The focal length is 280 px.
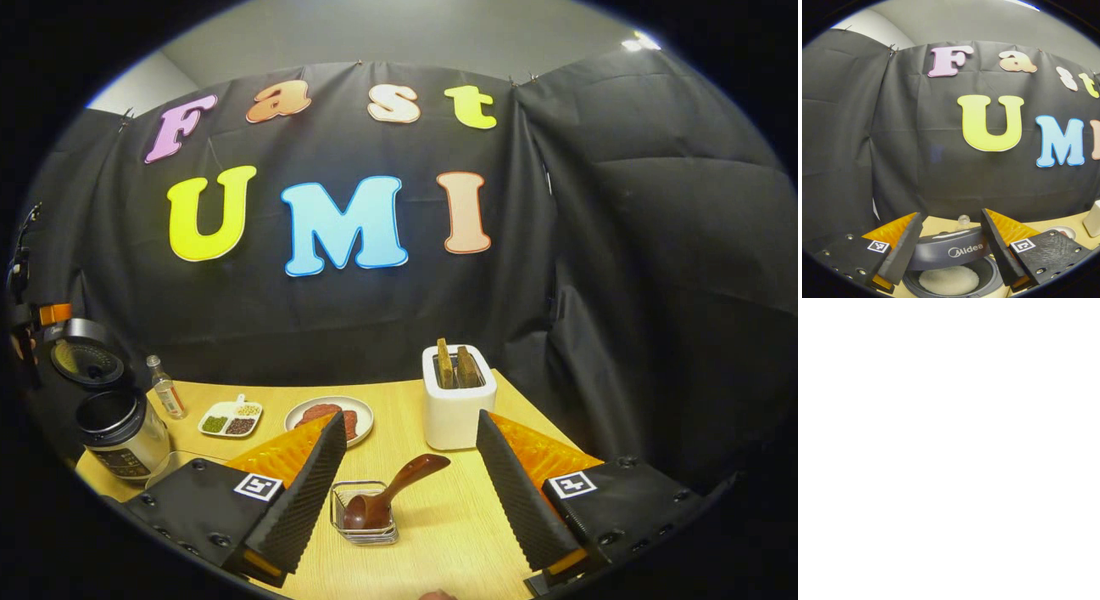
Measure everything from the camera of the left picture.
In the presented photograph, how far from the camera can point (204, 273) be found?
0.683 m

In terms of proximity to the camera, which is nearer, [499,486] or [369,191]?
[499,486]

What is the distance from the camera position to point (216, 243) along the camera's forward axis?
67.8 centimetres

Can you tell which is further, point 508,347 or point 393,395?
point 508,347

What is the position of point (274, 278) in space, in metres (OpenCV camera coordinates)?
(-0.371, -0.073, 0.748)

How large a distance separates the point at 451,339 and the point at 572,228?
24.26 inches

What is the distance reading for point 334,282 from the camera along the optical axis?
784 millimetres

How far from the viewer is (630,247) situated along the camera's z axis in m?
0.575

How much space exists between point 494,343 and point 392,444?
566 mm

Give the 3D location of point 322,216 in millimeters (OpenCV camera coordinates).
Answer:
(-228, -277, 742)

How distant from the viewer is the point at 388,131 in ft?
2.436

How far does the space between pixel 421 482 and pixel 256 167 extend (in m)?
1.007

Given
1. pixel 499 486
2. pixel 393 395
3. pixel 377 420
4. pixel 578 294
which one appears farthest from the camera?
pixel 578 294

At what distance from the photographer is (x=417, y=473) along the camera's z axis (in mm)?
220

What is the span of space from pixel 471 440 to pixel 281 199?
847 mm

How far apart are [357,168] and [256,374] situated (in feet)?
2.654

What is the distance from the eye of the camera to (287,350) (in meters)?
0.789

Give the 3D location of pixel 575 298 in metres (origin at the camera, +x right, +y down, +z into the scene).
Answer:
(0.606, -0.007, 0.796)

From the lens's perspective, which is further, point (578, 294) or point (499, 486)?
point (578, 294)

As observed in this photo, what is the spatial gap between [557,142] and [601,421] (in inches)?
44.32

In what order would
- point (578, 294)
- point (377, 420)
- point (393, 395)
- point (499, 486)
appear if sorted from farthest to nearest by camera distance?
point (578, 294)
point (393, 395)
point (377, 420)
point (499, 486)

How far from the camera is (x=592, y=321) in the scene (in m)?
0.746

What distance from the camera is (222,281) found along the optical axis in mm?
706
